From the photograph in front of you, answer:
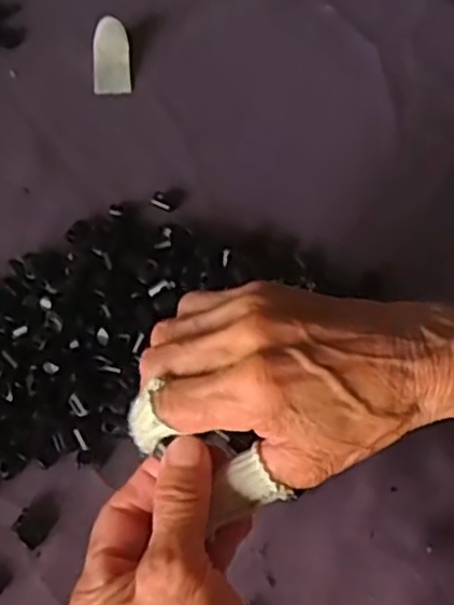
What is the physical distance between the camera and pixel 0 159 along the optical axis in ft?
1.713

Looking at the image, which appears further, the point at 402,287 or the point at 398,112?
the point at 398,112

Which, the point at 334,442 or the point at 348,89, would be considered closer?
the point at 334,442

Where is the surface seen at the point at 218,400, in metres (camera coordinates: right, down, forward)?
(-0.003, 0.035, 0.268)

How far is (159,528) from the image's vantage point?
26.0 cm

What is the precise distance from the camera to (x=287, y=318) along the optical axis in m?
0.278

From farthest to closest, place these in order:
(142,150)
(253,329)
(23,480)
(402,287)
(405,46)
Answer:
(405,46)
(142,150)
(402,287)
(23,480)
(253,329)

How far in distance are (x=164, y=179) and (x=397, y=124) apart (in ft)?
0.602

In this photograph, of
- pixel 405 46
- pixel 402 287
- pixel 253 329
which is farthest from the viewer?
pixel 405 46

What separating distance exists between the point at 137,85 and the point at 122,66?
0.019 meters

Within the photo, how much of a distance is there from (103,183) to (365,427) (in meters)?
0.300

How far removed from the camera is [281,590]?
14.58 inches

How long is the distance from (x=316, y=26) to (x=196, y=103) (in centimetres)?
13.1

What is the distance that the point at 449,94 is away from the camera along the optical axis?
58.8cm

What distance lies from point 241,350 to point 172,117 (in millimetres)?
314

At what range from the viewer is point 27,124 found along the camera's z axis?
1.775ft

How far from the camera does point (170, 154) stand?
0.528 meters

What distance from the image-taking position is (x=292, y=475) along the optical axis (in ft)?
0.907

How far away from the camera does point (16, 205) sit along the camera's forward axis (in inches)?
19.76

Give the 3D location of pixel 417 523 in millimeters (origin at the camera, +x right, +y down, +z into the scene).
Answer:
(102, 119, 392)

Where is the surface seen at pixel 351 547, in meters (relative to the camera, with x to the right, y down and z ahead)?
(0.065, 0.129, 0.384)

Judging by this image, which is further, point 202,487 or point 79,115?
point 79,115

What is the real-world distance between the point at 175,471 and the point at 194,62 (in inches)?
14.47
